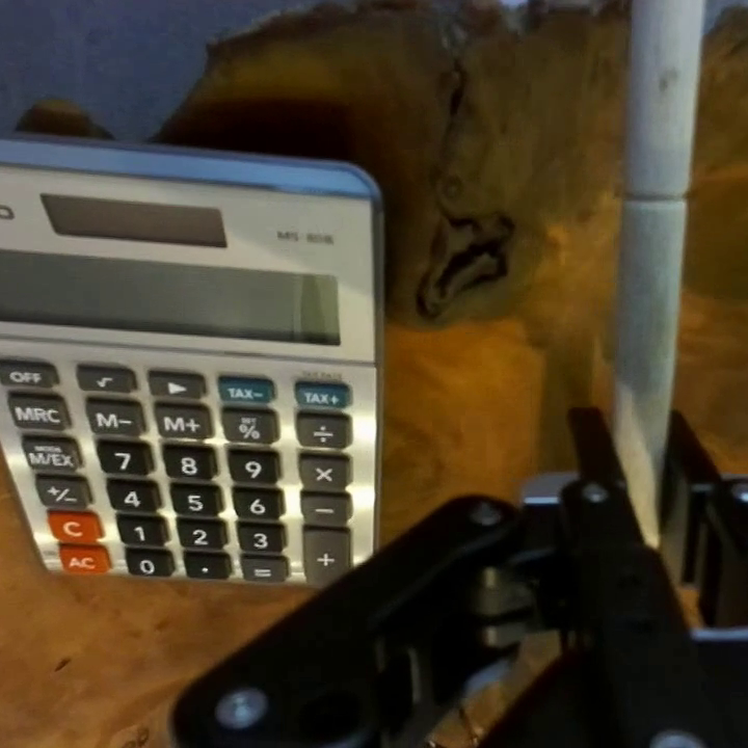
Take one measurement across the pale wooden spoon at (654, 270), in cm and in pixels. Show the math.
Physical span ~ 1.1 cm
Opposite edges: (619, 268), (680, 273)
Span in pixels = sqrt((680 - 619)**2 + (273 - 268)**2) = 61 px
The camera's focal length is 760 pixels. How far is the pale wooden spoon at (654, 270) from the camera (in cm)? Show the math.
Depth = focal length * physical span / span in pixels = 760 * 1.1 / 61 = 13.7 cm
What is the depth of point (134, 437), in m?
0.199
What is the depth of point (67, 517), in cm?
21.5
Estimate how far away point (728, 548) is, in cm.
11.6
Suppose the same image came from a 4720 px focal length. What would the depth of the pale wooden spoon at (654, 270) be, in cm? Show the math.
Depth = focal length * physical span / span in pixels = 4720 * 1.1 / 61 = 85.1 cm
